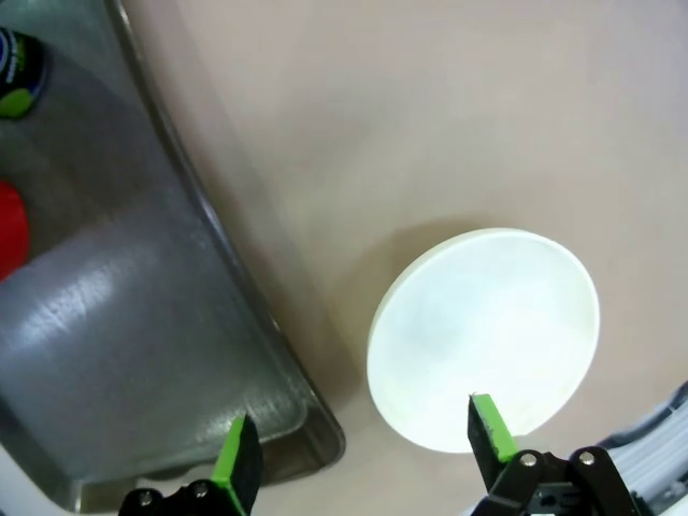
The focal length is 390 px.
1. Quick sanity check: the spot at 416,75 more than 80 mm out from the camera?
Yep.
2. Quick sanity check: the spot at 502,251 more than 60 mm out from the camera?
Yep.
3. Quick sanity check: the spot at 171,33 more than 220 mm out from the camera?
Nope.
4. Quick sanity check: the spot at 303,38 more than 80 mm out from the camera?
Yep.
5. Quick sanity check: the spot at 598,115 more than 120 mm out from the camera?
Yep.
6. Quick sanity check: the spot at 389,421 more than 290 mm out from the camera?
Nope.
